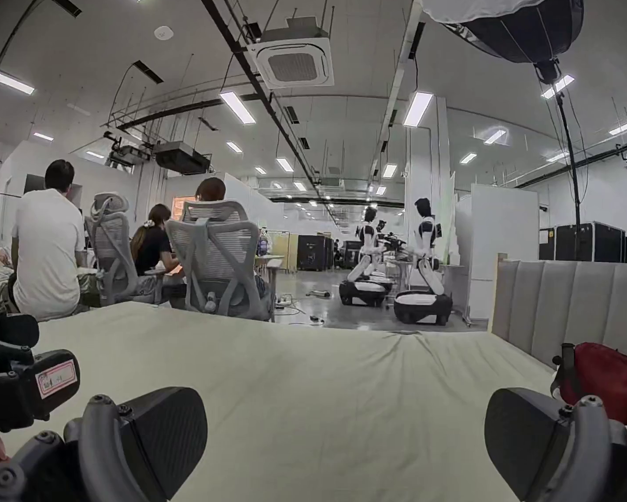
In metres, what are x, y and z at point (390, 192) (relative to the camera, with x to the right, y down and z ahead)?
(2.320, -1.802, 7.285)

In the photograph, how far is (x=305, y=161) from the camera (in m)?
7.912

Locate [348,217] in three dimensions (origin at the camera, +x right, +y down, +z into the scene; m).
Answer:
(1.049, -1.009, 7.528)

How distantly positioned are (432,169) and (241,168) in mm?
5620

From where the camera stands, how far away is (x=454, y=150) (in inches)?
228.44

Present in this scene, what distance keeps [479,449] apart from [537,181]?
27.403ft

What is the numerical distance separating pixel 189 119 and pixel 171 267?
6578 mm

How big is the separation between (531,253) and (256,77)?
5014 mm

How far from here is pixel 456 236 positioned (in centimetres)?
330.7

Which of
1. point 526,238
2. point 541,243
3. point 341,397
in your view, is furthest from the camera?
point 541,243

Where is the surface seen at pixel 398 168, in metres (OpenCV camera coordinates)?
(2.426, -2.442, 6.799)

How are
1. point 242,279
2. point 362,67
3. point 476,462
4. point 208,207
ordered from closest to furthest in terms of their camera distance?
1. point 476,462
2. point 208,207
3. point 242,279
4. point 362,67

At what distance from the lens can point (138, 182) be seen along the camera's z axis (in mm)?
6165

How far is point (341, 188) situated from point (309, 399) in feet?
25.345

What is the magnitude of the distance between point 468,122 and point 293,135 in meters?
4.888

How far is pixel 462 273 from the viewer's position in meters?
2.892

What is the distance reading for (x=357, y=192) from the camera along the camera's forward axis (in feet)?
25.468

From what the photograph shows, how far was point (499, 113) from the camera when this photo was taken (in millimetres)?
4749

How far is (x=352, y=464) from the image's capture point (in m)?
0.297

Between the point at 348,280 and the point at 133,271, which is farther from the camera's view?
the point at 348,280

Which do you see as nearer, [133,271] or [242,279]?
[242,279]

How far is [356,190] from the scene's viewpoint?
7759mm

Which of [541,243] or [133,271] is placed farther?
[541,243]
